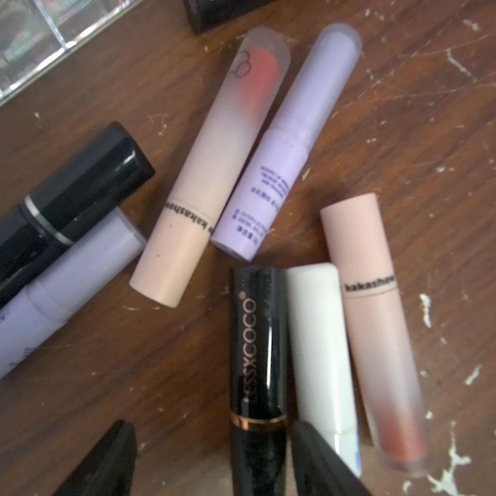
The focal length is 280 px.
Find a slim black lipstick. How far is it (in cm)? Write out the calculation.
Location: (257, 354)
Opposite edges: (230, 381), (286, 381)
Span in the image = 286 - 230 = 56 px
True span ≈ 1.9 cm
Depth = focal length × true span / span in the image = 280 × 1.9 / 56 = 9.5 cm
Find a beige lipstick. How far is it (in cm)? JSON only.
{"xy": [351, 218], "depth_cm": 9.6}
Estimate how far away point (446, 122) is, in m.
0.113
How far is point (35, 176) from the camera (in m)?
0.109
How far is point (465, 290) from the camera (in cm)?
11.3
